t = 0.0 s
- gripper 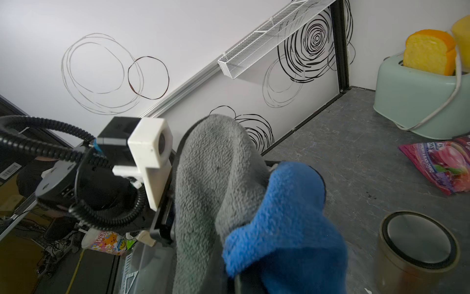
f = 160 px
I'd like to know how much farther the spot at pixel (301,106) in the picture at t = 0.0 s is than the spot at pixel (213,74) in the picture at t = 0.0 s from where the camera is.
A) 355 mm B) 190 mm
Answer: B) 190 mm
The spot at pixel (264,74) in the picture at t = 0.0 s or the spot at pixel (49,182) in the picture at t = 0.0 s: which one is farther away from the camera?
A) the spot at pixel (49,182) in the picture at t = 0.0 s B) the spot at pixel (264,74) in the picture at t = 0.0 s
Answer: B) the spot at pixel (264,74) in the picture at t = 0.0 s
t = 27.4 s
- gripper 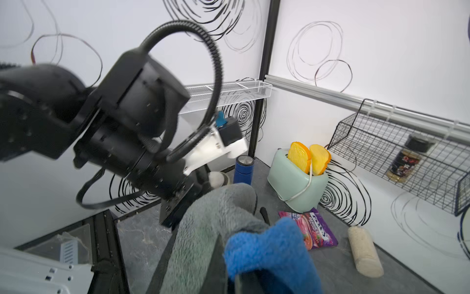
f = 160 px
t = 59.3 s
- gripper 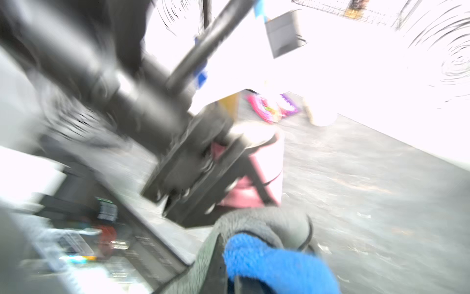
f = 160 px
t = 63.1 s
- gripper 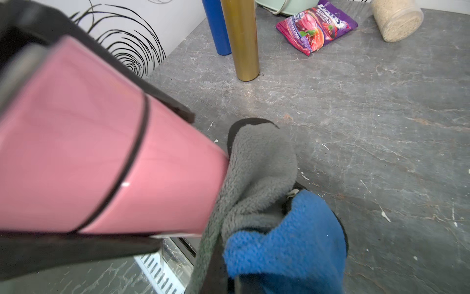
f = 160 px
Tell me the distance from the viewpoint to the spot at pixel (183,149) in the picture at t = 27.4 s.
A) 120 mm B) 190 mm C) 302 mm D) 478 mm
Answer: B) 190 mm
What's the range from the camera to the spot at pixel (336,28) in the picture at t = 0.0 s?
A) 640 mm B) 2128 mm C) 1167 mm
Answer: A) 640 mm
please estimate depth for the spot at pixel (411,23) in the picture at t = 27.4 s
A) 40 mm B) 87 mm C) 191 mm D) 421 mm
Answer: D) 421 mm
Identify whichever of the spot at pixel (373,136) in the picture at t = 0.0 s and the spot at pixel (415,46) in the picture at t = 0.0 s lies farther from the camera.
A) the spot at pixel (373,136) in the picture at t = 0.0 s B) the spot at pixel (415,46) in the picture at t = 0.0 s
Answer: A) the spot at pixel (373,136) in the picture at t = 0.0 s
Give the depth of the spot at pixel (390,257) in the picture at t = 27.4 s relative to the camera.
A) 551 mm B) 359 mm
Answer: A) 551 mm
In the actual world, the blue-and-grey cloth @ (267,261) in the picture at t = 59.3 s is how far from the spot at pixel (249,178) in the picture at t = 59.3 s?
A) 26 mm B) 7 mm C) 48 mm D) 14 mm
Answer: C) 48 mm
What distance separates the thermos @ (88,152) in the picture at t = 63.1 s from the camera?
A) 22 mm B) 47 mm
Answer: B) 47 mm
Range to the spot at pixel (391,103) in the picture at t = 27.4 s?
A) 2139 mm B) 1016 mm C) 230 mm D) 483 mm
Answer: D) 483 mm
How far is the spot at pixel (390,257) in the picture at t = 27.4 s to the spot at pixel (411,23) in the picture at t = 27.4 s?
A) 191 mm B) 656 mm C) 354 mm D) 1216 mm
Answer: B) 656 mm
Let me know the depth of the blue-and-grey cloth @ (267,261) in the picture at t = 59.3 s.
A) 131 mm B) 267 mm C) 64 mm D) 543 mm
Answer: C) 64 mm
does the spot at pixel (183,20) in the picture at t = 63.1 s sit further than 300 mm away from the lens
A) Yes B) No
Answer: A) Yes
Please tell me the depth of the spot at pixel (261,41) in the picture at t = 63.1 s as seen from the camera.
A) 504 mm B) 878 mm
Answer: A) 504 mm
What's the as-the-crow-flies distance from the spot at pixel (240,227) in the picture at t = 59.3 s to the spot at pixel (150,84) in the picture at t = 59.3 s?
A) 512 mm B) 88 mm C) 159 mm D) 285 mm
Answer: B) 88 mm
